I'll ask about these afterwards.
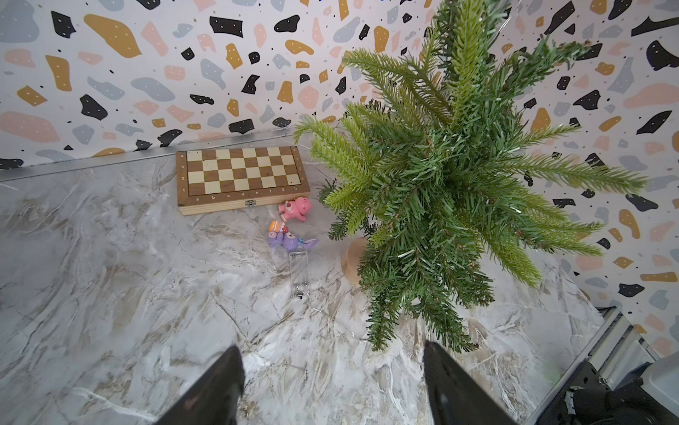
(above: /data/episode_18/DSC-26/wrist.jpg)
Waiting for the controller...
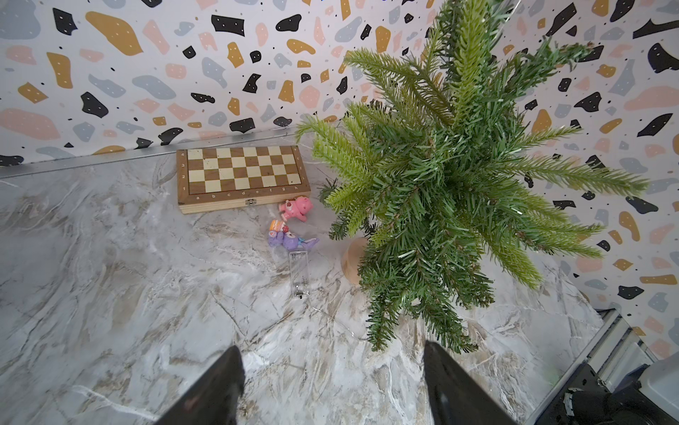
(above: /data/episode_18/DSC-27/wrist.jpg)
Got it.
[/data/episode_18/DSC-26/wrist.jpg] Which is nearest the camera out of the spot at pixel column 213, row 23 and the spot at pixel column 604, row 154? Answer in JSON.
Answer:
{"value": "spot at pixel column 213, row 23"}
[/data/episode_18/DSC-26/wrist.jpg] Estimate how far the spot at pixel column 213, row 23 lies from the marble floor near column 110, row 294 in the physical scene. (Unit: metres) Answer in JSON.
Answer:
{"value_m": 0.422}
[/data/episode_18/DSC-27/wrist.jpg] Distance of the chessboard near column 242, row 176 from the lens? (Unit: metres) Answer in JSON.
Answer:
{"value_m": 0.465}
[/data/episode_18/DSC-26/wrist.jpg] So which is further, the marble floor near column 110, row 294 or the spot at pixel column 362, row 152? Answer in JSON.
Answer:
{"value": "marble floor near column 110, row 294"}
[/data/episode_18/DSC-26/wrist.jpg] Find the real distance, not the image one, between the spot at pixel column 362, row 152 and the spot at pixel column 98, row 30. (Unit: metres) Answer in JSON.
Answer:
{"value_m": 0.405}
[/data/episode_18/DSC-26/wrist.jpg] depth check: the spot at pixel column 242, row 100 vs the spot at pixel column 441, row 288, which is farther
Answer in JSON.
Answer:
{"value": "spot at pixel column 242, row 100"}
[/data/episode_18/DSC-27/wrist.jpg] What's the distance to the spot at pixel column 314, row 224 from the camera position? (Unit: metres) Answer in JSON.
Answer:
{"value_m": 0.496}
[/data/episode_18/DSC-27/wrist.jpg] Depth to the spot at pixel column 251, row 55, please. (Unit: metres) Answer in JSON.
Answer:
{"value_m": 0.447}
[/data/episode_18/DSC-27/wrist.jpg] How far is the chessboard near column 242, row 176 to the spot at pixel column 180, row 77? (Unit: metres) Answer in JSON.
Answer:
{"value_m": 0.185}
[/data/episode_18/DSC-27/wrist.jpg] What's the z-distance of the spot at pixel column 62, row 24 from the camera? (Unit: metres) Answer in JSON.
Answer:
{"value_m": 0.307}
